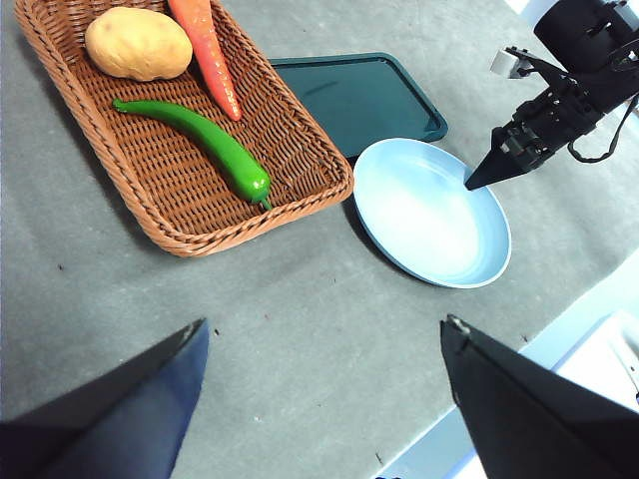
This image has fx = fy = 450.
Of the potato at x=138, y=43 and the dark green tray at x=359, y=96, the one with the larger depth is the dark green tray.
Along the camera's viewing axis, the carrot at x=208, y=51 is 44.8 centimetres out.
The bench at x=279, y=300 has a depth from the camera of 39.1 centimetres.
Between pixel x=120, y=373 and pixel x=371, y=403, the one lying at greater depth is pixel x=371, y=403.
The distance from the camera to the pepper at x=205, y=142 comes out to 40.9 centimetres.
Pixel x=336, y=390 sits 36.8 centimetres from the camera.
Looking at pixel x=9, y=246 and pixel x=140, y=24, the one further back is pixel x=140, y=24.
